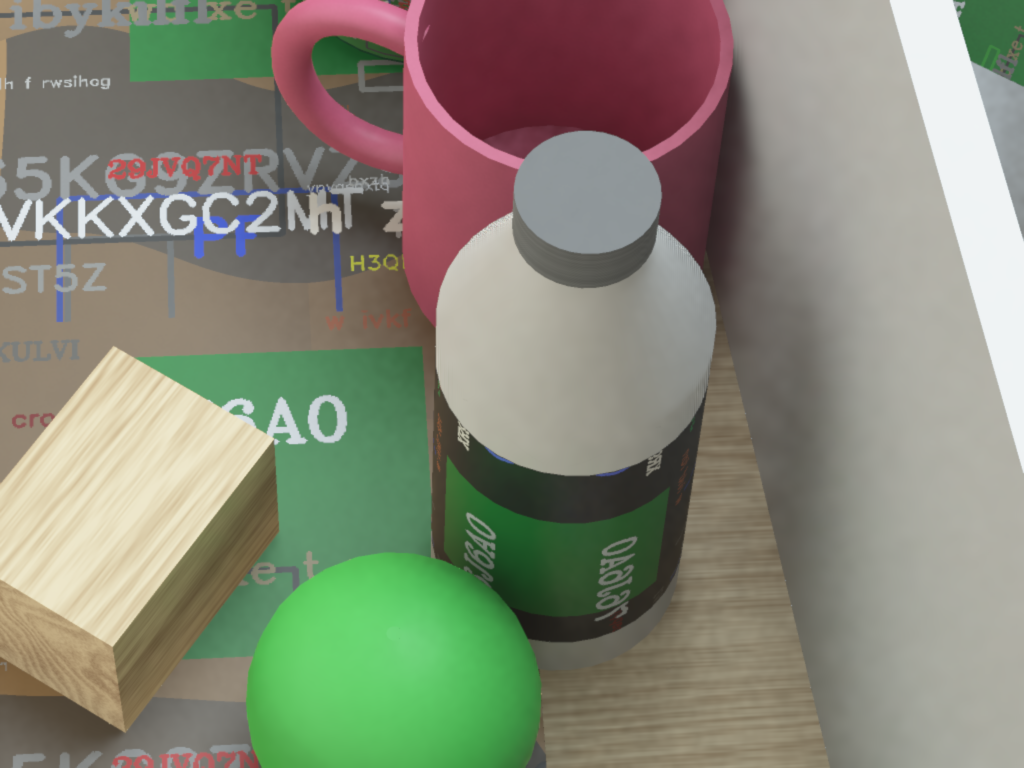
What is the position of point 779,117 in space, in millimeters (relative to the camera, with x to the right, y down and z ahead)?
(60, -59, 777)

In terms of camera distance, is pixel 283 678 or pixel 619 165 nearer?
pixel 619 165

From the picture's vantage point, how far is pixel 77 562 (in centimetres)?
79.0

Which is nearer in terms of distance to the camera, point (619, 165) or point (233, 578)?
point (619, 165)

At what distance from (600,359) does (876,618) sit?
0.084 meters

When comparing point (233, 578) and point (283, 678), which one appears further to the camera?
point (233, 578)

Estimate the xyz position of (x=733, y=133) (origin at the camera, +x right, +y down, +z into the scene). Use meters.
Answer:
(0.053, -0.060, 0.834)

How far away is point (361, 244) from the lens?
2.921 feet

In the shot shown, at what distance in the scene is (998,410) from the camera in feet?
2.034

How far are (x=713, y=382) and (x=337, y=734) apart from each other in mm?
164

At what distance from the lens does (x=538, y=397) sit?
28.78 inches

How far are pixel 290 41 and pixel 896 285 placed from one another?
0.214 m

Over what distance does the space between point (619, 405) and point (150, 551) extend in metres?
0.125

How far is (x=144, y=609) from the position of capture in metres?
0.787

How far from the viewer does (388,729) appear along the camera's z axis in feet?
2.478

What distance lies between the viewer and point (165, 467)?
80.4 centimetres

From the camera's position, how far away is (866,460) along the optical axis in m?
0.735

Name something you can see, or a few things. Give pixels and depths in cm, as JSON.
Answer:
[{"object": "bottle", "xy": [572, 401], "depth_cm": 73.0}]
